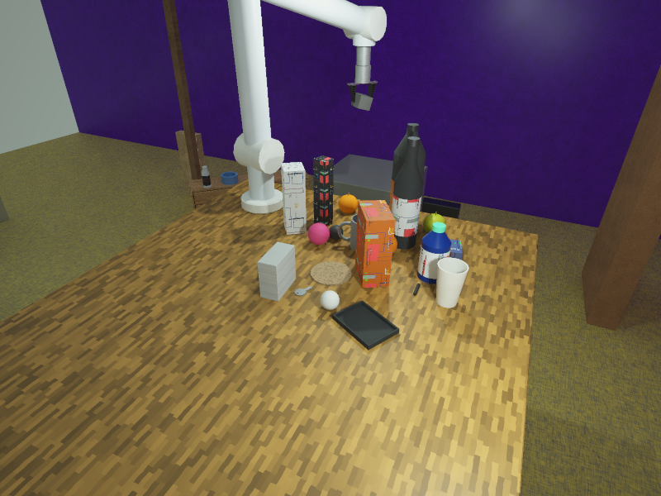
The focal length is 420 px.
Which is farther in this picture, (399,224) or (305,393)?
(399,224)

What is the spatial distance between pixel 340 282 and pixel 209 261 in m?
0.355

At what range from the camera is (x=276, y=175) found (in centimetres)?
274.6

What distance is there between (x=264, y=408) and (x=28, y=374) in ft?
1.475

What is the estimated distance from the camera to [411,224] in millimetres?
1137

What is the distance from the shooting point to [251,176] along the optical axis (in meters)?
1.323

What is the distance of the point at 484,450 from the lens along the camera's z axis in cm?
65.2

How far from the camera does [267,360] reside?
0.808 metres

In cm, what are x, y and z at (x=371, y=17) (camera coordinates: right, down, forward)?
(13.9, -78.2, 142.8)

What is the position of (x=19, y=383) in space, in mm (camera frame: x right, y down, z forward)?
(-559, 243, 755)

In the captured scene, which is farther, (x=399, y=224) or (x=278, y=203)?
(x=278, y=203)

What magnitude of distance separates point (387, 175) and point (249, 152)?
1280 mm

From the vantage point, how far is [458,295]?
939mm

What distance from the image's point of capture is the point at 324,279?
103.5 cm

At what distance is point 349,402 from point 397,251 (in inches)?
20.74

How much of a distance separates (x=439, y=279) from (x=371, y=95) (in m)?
0.975

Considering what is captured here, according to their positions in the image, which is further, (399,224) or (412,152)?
(399,224)

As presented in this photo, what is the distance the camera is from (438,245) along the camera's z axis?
0.982 meters

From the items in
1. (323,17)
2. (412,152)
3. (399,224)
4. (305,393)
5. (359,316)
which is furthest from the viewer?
(323,17)

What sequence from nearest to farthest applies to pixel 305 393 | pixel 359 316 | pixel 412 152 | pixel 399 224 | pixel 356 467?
pixel 356 467, pixel 305 393, pixel 359 316, pixel 412 152, pixel 399 224

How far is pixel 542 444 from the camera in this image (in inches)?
61.82

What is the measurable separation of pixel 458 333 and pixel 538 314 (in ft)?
5.193

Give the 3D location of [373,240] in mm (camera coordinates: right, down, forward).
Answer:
(96, -18, 948)
